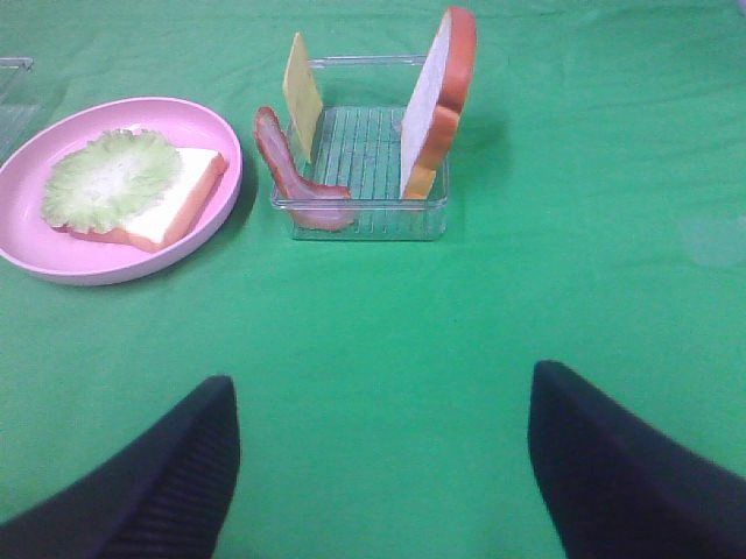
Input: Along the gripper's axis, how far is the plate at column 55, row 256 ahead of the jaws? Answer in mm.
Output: 341 millimeters
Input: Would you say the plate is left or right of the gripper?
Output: Left
